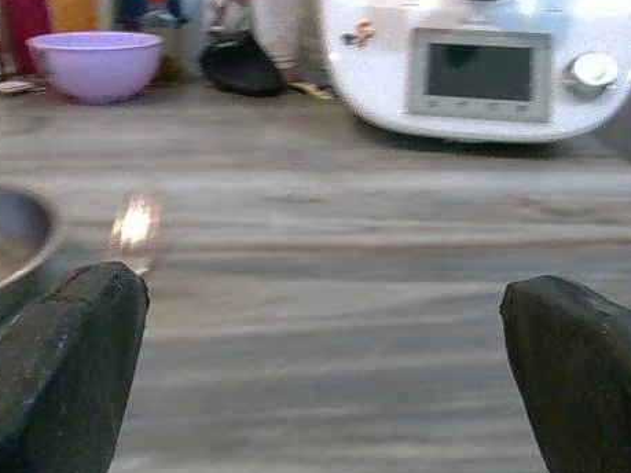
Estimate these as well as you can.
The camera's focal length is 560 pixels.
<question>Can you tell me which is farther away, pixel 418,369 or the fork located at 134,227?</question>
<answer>The fork located at 134,227.</answer>
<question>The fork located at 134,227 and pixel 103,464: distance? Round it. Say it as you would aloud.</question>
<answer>Twenty-seven centimetres.</answer>
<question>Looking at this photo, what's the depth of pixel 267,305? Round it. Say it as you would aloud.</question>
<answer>Twenty-seven centimetres.</answer>
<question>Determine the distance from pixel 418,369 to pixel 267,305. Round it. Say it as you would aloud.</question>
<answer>Eight centimetres.</answer>
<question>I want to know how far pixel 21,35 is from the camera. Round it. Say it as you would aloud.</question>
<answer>Sixty-seven centimetres.</answer>
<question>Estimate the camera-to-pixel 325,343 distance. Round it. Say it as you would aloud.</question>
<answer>Twenty-four centimetres.</answer>
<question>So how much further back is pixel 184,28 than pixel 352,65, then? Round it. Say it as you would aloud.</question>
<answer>Twenty-two centimetres.</answer>
